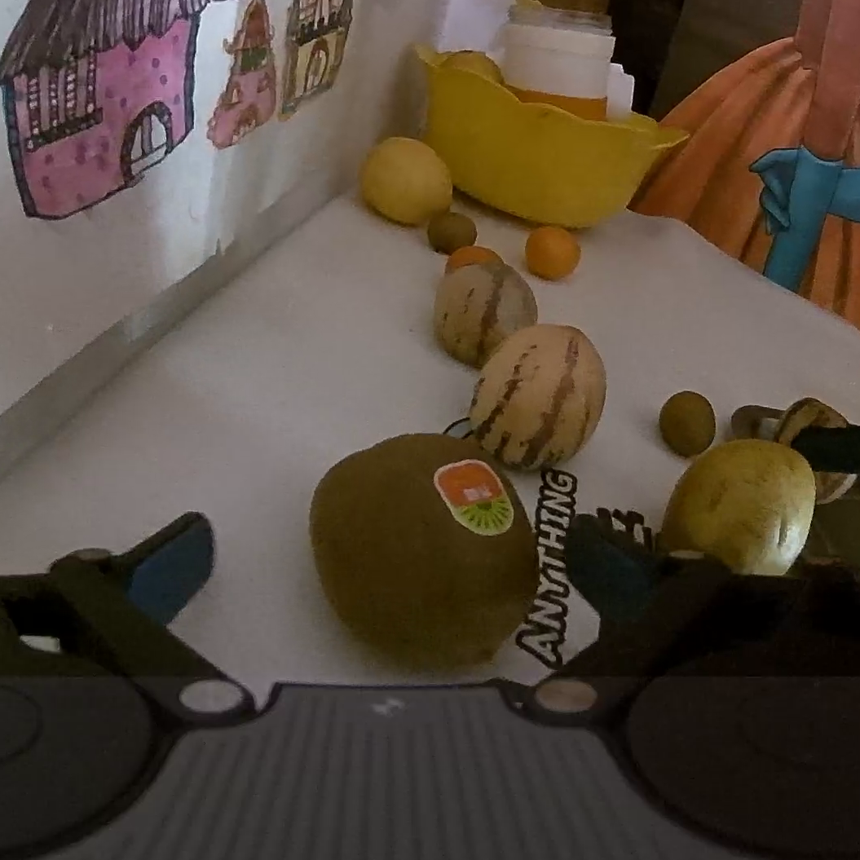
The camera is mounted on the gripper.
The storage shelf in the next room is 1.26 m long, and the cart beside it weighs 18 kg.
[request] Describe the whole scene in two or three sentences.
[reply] Several round fruits, including kiwis, striped melons and small orange fruits, are spread over a white surface in front of a dark gripper. A yellow container holding a jar stands at the back. Colourful drawings of houses decorate the wall on the left, and an orange skirt with a blue bow is pictured on the right.
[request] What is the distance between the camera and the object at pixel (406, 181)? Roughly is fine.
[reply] Approximately 36 centimetres
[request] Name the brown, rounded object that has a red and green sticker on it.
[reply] It is a kiwi.
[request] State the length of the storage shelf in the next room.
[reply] 1.26 m
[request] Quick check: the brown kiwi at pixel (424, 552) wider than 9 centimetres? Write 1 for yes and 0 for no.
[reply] 0
